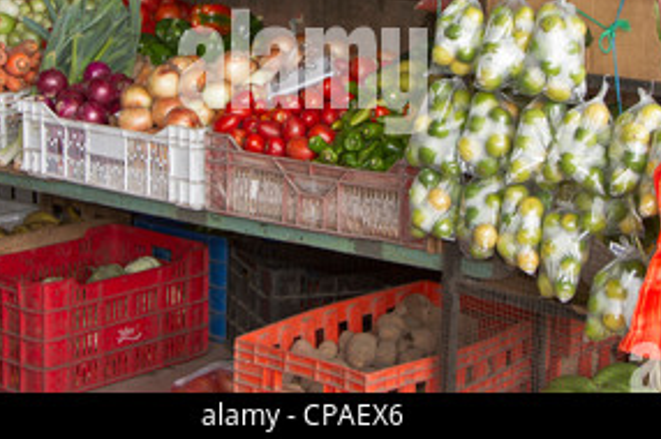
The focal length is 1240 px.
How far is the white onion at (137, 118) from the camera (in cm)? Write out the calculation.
Endpoints: (116, 121), (153, 121)
Physical span ≈ 14.1 cm
Span in the image = 153 − 116 = 37 px
Distance from the camera = focal length × physical span ÷ span in the image = 1240 × 14.1 ÷ 37 = 472.5 cm
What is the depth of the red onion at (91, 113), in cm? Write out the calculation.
Endpoints: (78, 110), (109, 116)
Physical span ≈ 12.5 cm
Span in the image = √((109 − 78)² + (116 − 110)²) = 32 px
Distance from the camera = focal length × physical span ÷ span in the image = 1240 × 12.5 ÷ 32 = 484.4 cm
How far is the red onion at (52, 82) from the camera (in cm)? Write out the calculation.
Endpoints: (36, 84), (68, 84)
Physical span ≈ 13.4 cm
Span in the image = 68 − 36 = 32 px
Distance from the camera = focal length × physical span ÷ span in the image = 1240 × 13.4 ÷ 32 = 519.2 cm
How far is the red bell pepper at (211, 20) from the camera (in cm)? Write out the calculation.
Endpoints: (190, 11), (231, 22)
Physical span ≈ 20.0 cm
Span in the image = √((231 − 190)² + (22 − 11)²) = 42 px
Distance from the camera = focal length × physical span ÷ span in the image = 1240 × 20.0 ÷ 42 = 590.5 cm
